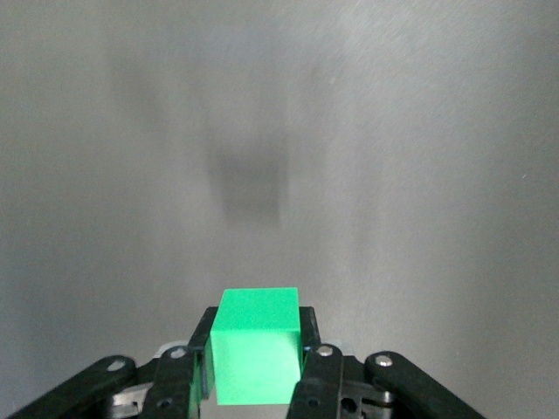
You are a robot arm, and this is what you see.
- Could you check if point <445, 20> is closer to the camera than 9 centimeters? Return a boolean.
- False
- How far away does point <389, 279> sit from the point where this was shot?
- 23.6 centimeters
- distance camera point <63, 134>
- 22.9 centimeters
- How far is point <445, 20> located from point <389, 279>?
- 16.4 centimeters
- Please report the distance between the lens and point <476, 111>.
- 20.4 centimeters
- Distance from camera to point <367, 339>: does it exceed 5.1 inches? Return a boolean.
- True
